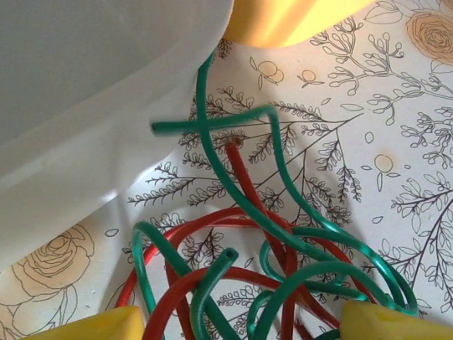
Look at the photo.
[request] Turning the camera which way, right or left, would succeed in moving the shallow white plastic bin near (68, 79) toward the centre of the frame?
[reply] left
[request] Would you disagree or agree that, from the camera's view, the floral-printed table covering near (388, 98) is not on the gripper's right?
[reply] disagree
